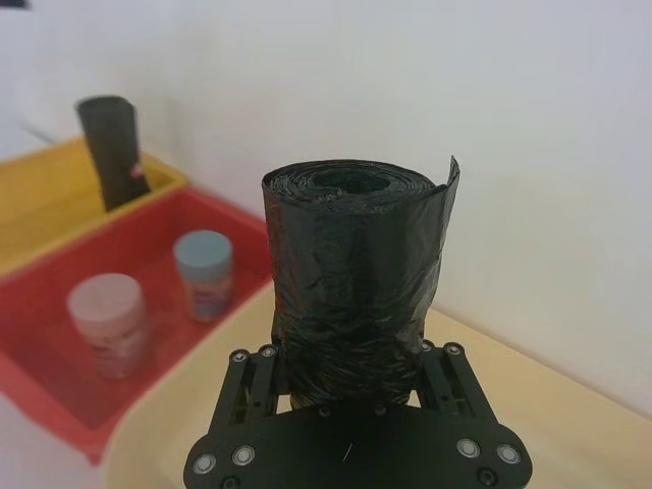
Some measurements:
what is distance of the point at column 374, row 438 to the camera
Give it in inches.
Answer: About 4 inches.
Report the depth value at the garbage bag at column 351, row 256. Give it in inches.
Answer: About 4 inches.
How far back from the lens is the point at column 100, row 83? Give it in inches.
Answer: About 19 inches.
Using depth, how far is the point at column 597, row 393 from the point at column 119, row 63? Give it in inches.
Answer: About 22 inches.
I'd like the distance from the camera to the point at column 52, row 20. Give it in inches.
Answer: About 19 inches.
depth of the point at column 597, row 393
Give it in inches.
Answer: About 12 inches.
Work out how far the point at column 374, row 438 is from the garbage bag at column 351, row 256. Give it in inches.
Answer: About 2 inches.
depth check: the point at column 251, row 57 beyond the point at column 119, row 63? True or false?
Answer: False.
